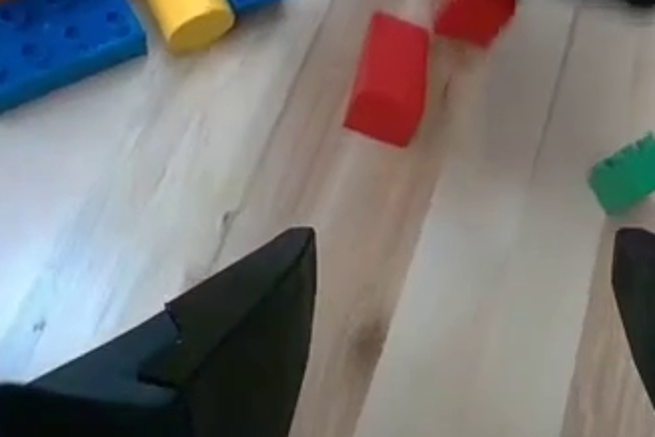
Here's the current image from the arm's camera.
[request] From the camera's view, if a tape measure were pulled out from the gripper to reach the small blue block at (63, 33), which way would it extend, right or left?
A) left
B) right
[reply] A)
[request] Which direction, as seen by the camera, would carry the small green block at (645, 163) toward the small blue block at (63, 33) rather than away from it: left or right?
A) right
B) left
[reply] B)
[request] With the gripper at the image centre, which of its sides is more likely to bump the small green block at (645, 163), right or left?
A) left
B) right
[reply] B)
